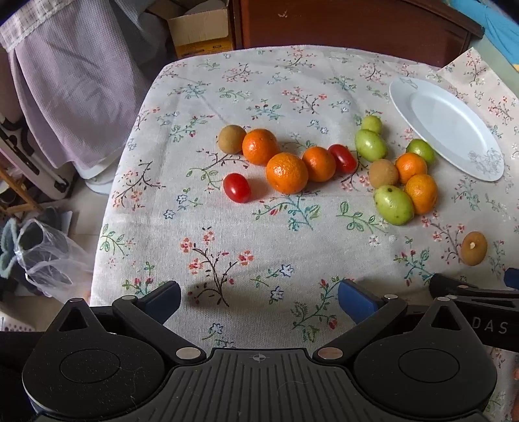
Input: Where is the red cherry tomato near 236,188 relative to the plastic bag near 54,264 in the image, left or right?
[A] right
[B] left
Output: A
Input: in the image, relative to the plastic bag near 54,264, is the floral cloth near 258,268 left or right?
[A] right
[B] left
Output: A
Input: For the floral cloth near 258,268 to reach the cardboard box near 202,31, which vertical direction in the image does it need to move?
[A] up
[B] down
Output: A
